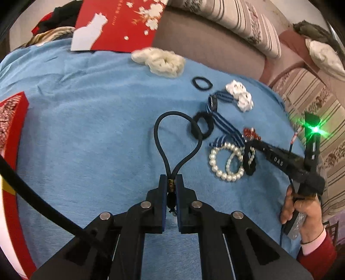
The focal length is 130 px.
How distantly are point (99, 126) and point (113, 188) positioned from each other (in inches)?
3.12

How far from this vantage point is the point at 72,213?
0.293 ft

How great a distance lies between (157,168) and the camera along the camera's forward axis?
14.9 centimetres

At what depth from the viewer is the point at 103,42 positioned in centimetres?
23.5

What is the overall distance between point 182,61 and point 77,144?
271 millimetres

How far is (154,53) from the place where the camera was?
22.8 centimetres

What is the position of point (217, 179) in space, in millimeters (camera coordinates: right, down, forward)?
(63, 48, 169)

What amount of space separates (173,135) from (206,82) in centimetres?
20.0

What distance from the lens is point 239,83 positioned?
29.8cm

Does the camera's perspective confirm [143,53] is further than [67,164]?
Yes

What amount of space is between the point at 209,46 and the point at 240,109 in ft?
0.948

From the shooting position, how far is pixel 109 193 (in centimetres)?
11.6

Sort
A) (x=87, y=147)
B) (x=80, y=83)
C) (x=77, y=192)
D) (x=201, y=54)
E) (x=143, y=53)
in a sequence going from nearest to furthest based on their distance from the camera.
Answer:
(x=77, y=192) → (x=87, y=147) → (x=80, y=83) → (x=143, y=53) → (x=201, y=54)

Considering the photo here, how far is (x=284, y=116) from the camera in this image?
0.433 metres

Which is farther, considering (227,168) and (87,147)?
(227,168)

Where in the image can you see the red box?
[13,120]

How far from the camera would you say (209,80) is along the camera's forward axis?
0.319 metres

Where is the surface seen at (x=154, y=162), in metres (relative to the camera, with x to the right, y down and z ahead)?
(-0.021, 0.020, 0.151)
